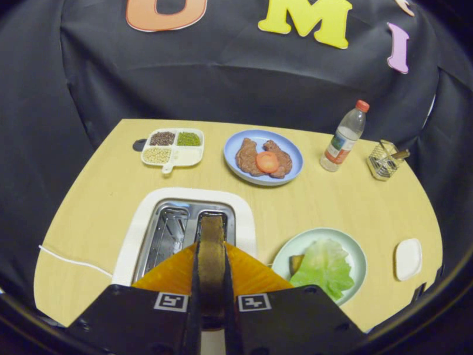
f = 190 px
Question: Check whether the width of the small spice tray is under 6.4 cm. Answer yes or no.
Answer: no

Question: Give me the range from the camera to the small spice tray. No need to be exact. Reply in plain English.
Answer: 45 cm.

